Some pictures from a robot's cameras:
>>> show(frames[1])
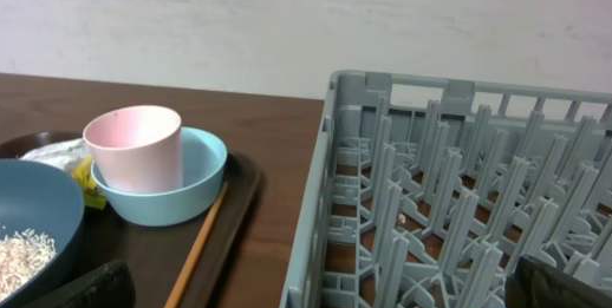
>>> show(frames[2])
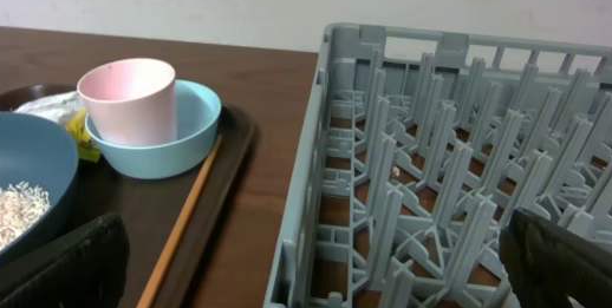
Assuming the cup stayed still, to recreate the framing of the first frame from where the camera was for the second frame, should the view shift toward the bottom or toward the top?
toward the top
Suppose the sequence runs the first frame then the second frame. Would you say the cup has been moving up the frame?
yes
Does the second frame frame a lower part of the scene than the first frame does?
yes
